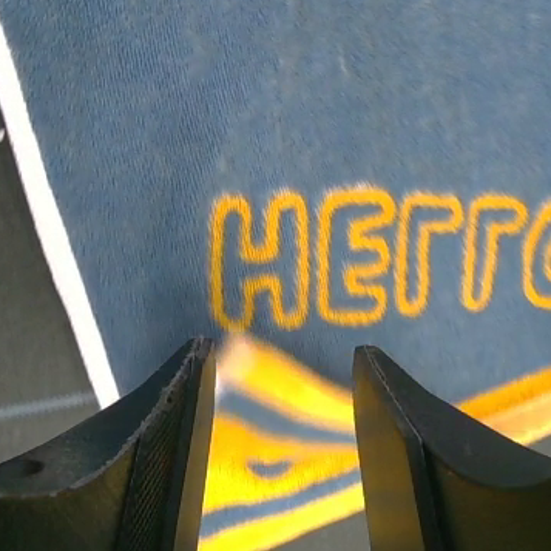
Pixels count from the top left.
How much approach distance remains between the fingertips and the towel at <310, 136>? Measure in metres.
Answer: 0.095 metres.
